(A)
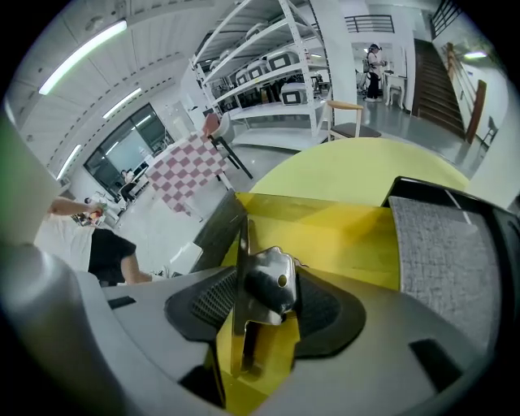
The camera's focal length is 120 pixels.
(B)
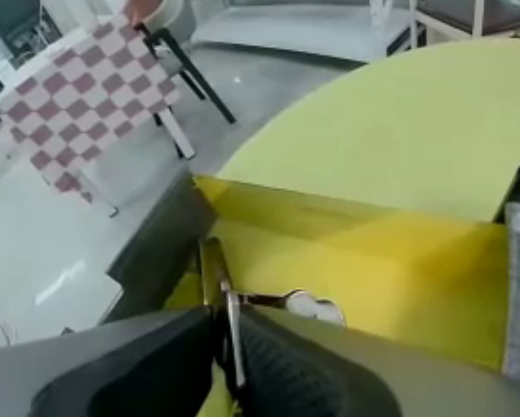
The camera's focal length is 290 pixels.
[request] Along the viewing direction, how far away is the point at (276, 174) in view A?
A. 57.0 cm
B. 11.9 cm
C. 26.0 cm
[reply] C
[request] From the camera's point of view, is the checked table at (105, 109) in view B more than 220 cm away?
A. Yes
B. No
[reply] B
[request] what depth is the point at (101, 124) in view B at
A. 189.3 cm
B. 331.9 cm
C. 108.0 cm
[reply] C
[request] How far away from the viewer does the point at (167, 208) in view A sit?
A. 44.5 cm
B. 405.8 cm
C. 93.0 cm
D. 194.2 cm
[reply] D
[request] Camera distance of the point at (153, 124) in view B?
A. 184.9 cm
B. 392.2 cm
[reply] A
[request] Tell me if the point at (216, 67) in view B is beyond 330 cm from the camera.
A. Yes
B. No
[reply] B
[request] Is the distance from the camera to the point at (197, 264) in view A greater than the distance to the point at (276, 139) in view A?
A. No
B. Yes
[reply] A
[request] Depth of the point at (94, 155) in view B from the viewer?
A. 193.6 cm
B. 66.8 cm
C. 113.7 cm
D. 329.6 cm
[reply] C
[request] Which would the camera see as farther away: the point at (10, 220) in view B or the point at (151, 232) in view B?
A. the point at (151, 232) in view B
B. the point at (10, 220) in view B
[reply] B
